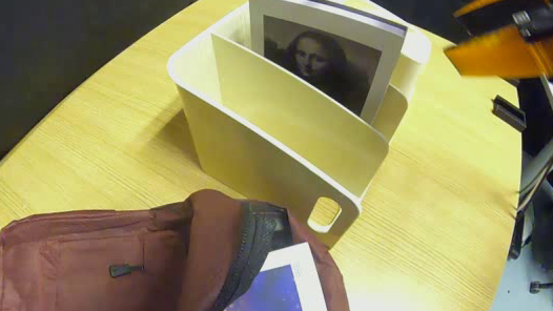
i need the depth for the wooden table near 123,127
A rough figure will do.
Around 47 cm.
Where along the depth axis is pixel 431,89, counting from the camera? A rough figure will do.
Around 59 cm.
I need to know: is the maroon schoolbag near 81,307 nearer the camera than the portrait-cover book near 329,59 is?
Yes.
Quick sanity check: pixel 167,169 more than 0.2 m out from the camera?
Yes.
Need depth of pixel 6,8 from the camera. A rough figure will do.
Around 24 cm.
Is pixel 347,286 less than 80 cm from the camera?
Yes.
